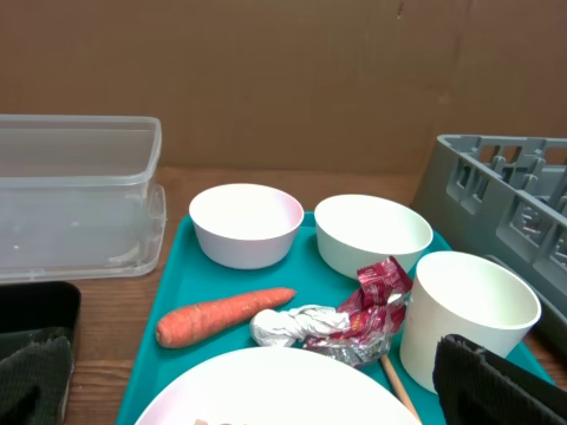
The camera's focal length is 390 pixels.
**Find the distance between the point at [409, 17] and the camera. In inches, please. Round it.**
approximately 21 in

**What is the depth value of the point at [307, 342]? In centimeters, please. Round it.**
approximately 29 cm

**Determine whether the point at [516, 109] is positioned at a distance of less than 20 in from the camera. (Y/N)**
N

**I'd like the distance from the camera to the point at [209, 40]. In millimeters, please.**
approximately 522 mm

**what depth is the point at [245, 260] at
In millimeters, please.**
approximately 366 mm

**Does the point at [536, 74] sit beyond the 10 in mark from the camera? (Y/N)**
Y

